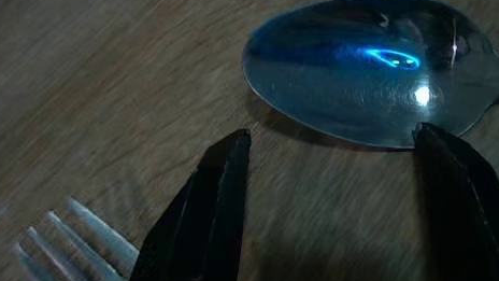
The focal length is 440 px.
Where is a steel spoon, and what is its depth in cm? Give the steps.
Position in the image: (370, 70)
Edge pixels: (440, 3), (440, 127)
Span in pixels = 127 - 3 = 124 px
True span ≈ 3.2 cm
Depth = focal length * true span / span in pixels = 440 * 3.2 / 124 = 11.4 cm
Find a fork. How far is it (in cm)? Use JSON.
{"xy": [68, 261], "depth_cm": 11.8}
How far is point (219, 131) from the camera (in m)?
0.13
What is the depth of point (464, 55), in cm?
10.9
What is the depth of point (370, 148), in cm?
11.8
